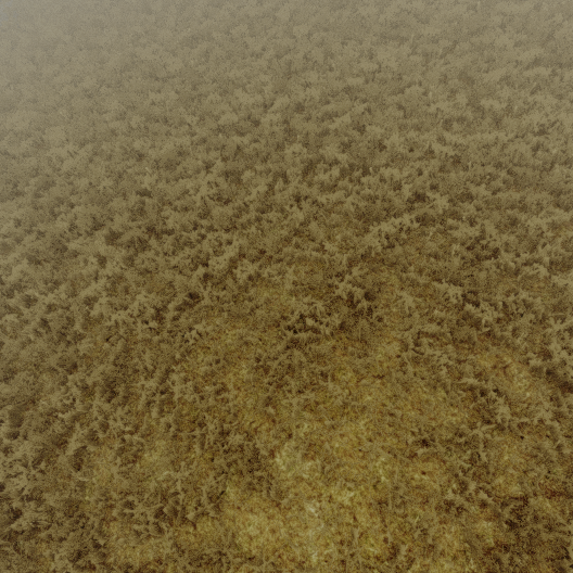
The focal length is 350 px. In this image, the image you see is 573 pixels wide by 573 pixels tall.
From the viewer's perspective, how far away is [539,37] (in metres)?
10.8

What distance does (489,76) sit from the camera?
9.76m

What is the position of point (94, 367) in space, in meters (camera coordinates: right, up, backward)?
(-3.64, -1.52, -6.45)

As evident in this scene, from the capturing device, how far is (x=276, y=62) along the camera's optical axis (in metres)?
11.4

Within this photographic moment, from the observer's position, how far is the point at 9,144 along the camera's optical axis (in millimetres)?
11475

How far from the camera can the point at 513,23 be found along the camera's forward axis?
11.2 meters

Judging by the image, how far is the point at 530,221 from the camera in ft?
23.1

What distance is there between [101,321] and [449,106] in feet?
35.3

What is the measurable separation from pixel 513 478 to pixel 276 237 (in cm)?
590

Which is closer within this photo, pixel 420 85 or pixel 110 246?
pixel 110 246

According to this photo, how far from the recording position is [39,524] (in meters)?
5.82

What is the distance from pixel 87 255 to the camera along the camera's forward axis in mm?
8521

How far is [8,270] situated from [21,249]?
0.70 meters

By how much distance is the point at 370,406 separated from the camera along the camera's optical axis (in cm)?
612

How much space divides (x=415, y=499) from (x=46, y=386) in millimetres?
7155

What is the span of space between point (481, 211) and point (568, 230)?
5.14 feet

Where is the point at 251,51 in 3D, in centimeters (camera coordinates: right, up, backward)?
(-136, 894, -1286)

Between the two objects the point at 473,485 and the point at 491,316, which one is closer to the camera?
the point at 473,485

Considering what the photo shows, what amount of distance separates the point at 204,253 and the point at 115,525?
5.35 meters

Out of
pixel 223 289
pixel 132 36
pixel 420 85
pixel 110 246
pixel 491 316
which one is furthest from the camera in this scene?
pixel 132 36

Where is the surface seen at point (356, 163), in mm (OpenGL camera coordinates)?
(1769, 3165, -8882)

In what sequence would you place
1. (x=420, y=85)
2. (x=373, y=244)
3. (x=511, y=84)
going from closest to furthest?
(x=373, y=244)
(x=511, y=84)
(x=420, y=85)

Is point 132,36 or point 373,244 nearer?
point 373,244
